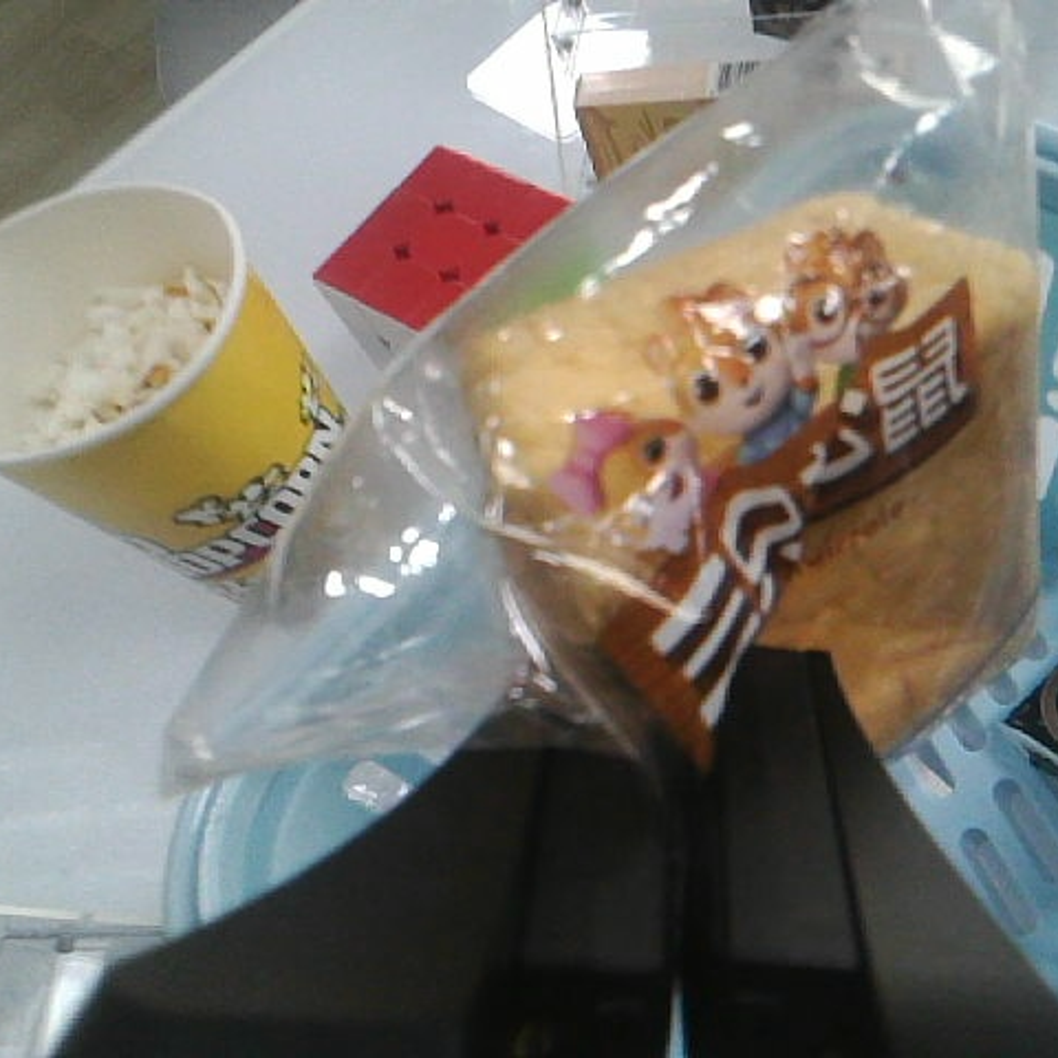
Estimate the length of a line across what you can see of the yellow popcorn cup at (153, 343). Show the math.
Actual size: about 11.3 cm
Edges: (66, 508), (225, 210)
Size in the image = sqrt((225 - 66)^2 + (508 - 210)^2) = 338 px
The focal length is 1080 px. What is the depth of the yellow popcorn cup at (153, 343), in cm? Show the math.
Distance from the camera = focal length * actual size / size in the image = 1080 * 11.3 / 338 = 36.1 cm
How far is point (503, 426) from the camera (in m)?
0.097
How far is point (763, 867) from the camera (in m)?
0.080
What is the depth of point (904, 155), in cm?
11.7
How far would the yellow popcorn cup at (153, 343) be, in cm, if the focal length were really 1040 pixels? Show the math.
Distance from the camera = focal length * actual size / size in the image = 1040 * 11.3 / 338 = 34.8 cm
